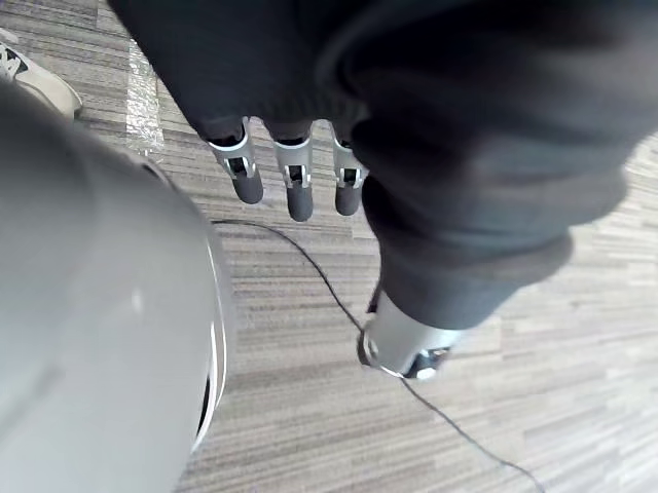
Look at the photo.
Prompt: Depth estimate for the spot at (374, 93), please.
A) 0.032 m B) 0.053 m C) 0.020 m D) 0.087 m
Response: B

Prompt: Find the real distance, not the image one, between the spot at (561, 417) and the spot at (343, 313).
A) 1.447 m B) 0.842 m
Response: B

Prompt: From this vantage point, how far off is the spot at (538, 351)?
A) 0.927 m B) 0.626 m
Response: A

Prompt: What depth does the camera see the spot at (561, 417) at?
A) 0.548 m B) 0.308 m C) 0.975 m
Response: C

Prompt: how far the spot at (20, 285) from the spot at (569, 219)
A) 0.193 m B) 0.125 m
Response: B

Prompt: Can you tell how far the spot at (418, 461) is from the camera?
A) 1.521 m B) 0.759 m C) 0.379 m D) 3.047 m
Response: B

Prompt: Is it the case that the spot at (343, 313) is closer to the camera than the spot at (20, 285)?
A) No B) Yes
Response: A

